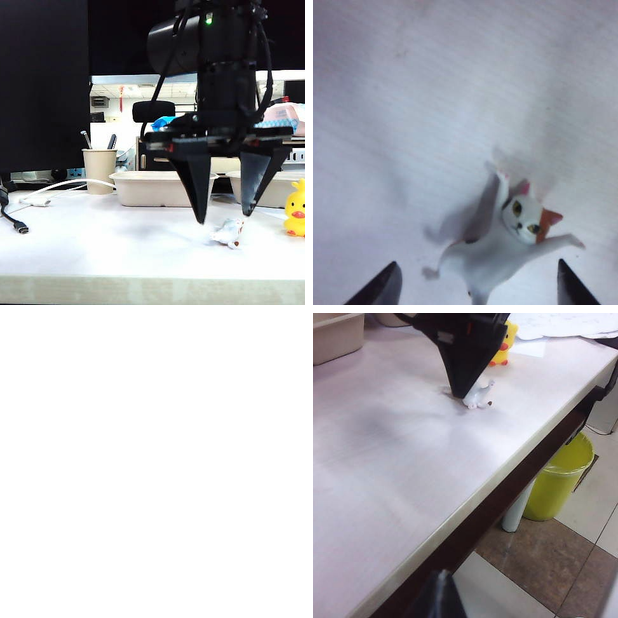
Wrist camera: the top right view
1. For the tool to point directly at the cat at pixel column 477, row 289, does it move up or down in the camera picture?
down
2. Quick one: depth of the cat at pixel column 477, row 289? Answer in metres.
0.12 metres
